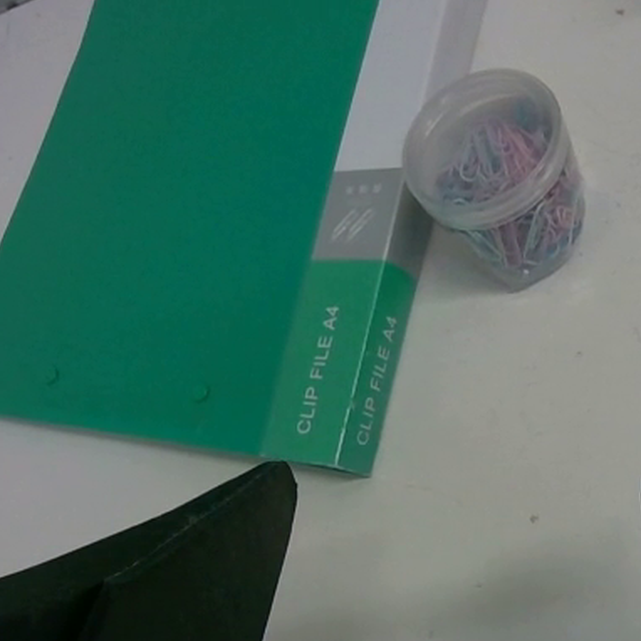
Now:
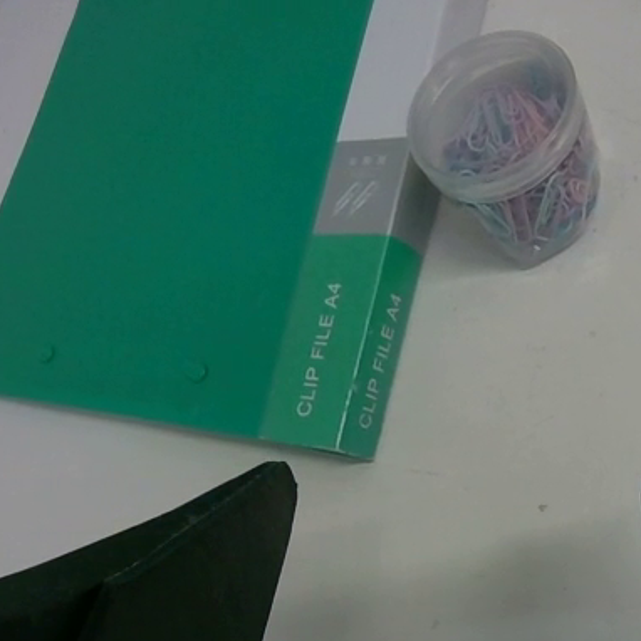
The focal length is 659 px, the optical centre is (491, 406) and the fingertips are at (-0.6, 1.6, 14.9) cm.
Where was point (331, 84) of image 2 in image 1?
[329, 114]
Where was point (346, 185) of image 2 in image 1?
[343, 213]
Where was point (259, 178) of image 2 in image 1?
[259, 206]
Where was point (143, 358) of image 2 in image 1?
[146, 379]
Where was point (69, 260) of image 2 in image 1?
[73, 284]
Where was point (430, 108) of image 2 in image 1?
[424, 140]
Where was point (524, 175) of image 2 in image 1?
[513, 204]
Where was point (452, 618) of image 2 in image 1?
[448, 628]
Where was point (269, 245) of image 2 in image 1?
[269, 270]
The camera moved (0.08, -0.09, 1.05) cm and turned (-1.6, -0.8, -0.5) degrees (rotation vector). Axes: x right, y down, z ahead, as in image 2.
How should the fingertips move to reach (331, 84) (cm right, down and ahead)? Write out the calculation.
In image 1: (329, 114)
Lens distortion: small
Corrected for the turn = (329, 114) rotated by (1.6, 0.8, 0.5) degrees = (339, 91)
Parallax in x = 339 - 331 = 8 px, too small to triangulate
Depth by eye ~ 27.4 cm
Right of the camera = (x - centre x) * depth / focal length = (331 - 491) * 27.4 / 659 = -6.7 cm
Down from the camera = (y - centre y) * depth / focal length = (84 - 406) * 27.4 / 659 = -13.4 cm
Offset = (right, down, depth) - fingertips = (-6.7, -13.4, 27.4) - (-0.6, 1.6, 14.9) = (-6.1, -15.0, 12.5) cm
Is that point where the fingertips would close? no
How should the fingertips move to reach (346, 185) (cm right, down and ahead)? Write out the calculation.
In image 1: (343, 213)
Lens distortion: small
Corrected for the turn = (343, 213) rotated by (1.6, 0.8, 0.5) degrees = (353, 192)
Parallax in x = 353 - 346 = 7 px, too small to triangulate
Depth by eye ~ 25.8 cm
Right of the camera = (x - centre x) * depth / focal length = (346 - 491) * 25.8 / 659 = -5.7 cm
Down from the camera = (y - centre y) * depth / focal length = (185 - 406) * 25.8 / 659 = -8.7 cm
Offset = (right, down, depth) - fingertips = (-5.7, -8.7, 25.8) - (-0.6, 1.6, 14.9) = (-5.1, -10.3, 10.9) cm
Is that point where the fingertips would close? no
